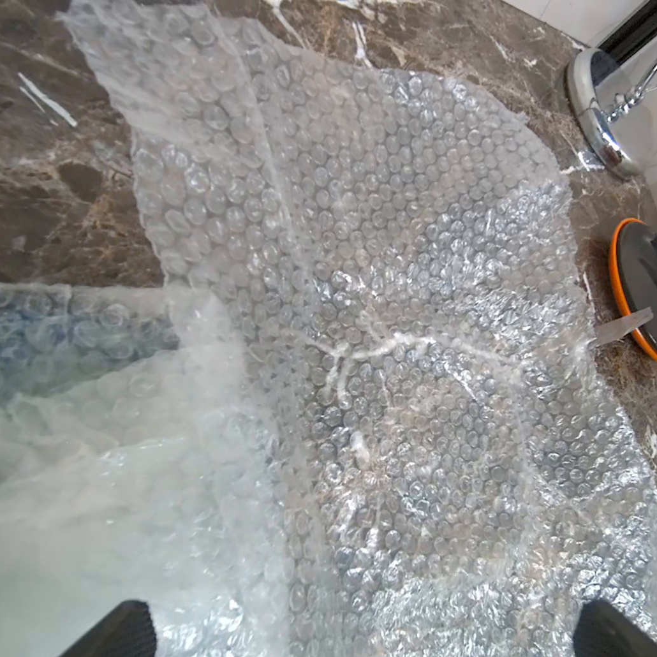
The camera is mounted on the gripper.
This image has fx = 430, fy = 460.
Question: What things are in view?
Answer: Sheets of bubble wrap, a brown marbled surface, a shiny chrome object, a dark round object with an orange rim, and two dark gripper tips.

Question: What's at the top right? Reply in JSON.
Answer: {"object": "shiny chrome item with a round base"}

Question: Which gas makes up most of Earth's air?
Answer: Nitrogen

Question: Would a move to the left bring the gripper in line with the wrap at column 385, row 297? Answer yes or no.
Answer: No.

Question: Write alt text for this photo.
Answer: Crinkled clear plastic packaging spread over a brown stone-look surface with white veins, seen from above.

